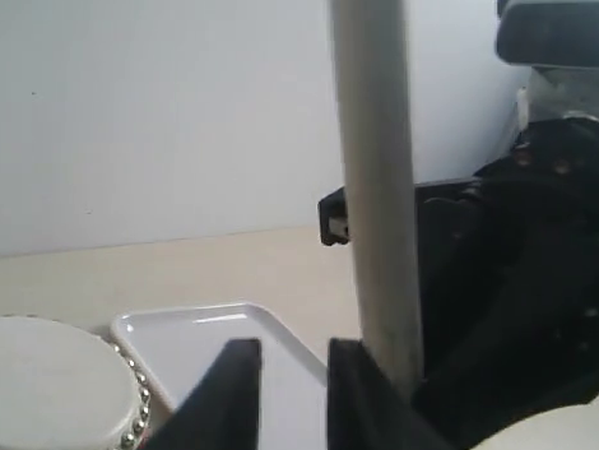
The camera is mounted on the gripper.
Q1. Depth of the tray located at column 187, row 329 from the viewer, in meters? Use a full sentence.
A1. The tray located at column 187, row 329 appears at a camera distance of 0.614 m.

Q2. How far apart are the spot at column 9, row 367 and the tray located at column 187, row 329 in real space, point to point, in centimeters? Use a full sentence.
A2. The vector from the spot at column 9, row 367 to the tray located at column 187, row 329 has a length of 30.1 cm.

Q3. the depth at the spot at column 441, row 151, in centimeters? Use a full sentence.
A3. The spot at column 441, row 151 lies at roughly 116.2 cm from the camera.

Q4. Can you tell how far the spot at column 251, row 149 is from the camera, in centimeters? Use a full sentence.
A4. From where the picture was taken, the spot at column 251, row 149 is about 81.2 cm away.

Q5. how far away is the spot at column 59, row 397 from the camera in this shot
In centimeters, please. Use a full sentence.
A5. Seen from the camera, the spot at column 59, row 397 lies at a depth of 31.2 cm.

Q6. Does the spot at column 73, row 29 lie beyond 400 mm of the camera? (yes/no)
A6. yes

